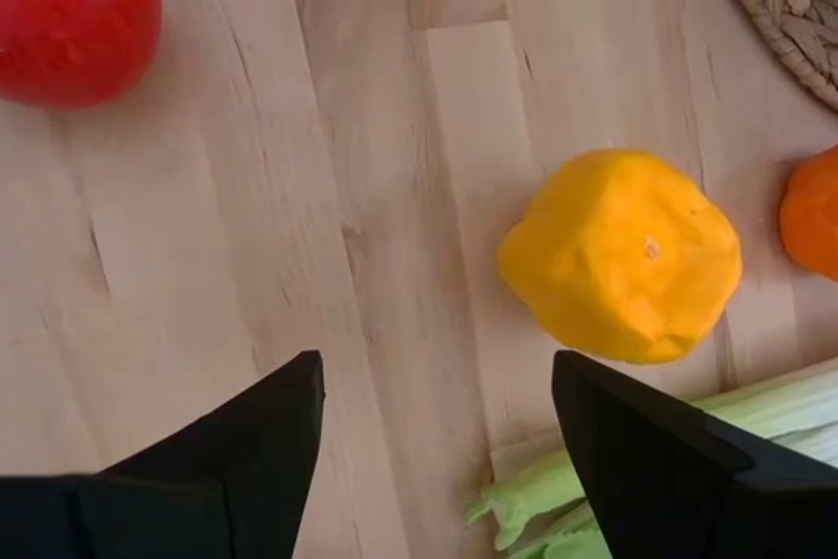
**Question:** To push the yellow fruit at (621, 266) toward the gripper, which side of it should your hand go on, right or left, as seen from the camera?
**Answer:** Right

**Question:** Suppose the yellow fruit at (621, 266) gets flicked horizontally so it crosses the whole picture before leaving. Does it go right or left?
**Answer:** Left

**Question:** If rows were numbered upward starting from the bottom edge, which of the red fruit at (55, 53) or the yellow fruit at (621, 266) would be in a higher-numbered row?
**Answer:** The red fruit

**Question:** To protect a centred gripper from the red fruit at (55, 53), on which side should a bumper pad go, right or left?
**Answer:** Left

